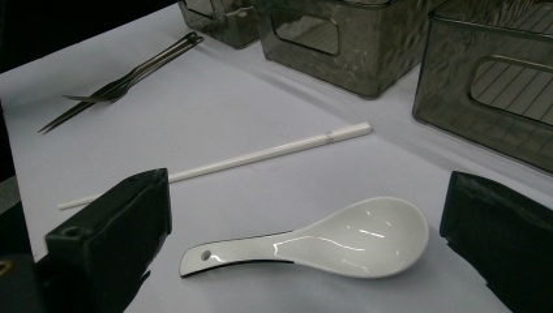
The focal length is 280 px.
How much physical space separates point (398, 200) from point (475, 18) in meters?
0.173

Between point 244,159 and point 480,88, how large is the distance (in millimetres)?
195

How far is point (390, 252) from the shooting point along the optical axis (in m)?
0.138

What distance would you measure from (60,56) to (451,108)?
569 millimetres

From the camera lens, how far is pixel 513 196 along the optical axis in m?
0.064

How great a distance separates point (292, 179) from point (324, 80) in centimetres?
11.9

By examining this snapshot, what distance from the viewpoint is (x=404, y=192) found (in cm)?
17.0

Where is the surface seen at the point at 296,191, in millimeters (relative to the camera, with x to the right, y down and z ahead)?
(14, 23, 188)

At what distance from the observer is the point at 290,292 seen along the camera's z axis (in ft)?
0.475

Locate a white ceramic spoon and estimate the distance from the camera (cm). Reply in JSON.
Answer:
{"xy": [339, 240], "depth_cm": 15.1}

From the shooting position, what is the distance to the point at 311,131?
0.223m

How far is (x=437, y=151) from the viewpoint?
18.4cm

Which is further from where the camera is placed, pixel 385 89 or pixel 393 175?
pixel 385 89

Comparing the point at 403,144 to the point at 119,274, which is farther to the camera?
the point at 403,144

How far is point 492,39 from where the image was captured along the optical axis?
15.0 centimetres

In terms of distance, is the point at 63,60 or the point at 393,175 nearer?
the point at 393,175

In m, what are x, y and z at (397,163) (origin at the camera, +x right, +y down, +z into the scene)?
(0.079, 0.005, 0.185)

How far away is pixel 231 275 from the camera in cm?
15.7
